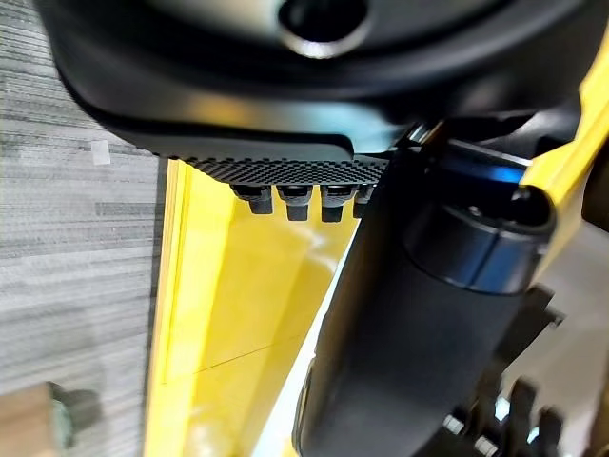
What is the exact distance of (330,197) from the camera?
0.500 ft

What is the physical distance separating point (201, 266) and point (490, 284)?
1.614ft

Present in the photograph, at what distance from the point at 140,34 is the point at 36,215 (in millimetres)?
591

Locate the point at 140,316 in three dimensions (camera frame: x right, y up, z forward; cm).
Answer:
(-41.6, -18.0, 66.9)

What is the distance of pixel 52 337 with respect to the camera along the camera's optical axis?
569mm

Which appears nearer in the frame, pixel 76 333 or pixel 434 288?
pixel 434 288

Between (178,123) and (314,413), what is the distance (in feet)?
0.250

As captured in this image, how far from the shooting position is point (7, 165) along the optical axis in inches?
15.84

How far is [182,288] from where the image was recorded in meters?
0.487

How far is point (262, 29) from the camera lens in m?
0.041

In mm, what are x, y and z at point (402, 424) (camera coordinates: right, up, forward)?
(18, -41, 64)

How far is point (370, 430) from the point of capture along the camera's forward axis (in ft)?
0.221

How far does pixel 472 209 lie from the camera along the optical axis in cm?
4.5

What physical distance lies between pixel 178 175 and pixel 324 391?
0.383 metres

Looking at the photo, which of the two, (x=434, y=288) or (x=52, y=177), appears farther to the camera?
(x=52, y=177)

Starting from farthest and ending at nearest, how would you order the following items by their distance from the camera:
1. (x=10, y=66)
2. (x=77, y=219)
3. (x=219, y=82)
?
(x=77, y=219) > (x=10, y=66) > (x=219, y=82)

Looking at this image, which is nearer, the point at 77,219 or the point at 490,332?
the point at 490,332

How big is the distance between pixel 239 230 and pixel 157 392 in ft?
1.320

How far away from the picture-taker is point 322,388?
7.1 cm

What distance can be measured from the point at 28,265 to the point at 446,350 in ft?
2.198

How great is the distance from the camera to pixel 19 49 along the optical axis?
350 mm

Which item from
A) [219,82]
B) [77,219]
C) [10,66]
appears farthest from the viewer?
[77,219]

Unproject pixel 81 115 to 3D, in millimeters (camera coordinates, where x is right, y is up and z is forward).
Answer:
(-352, 182, 423)
